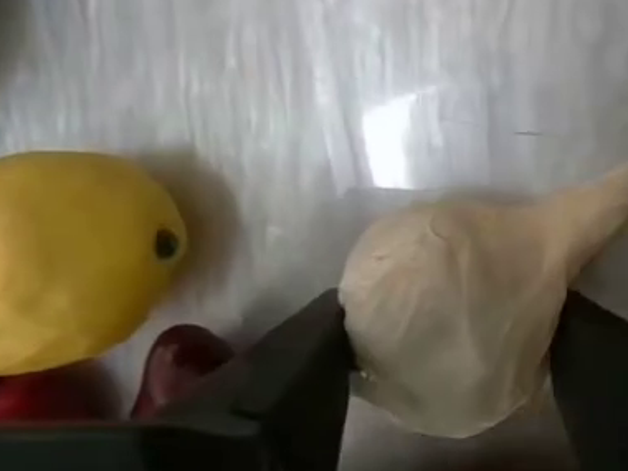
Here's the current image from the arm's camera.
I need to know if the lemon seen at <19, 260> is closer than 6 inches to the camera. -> yes
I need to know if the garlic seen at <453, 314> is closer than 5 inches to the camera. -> yes
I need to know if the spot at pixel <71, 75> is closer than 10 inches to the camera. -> yes
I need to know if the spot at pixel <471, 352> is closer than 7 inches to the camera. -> yes
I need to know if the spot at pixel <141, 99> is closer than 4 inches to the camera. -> no
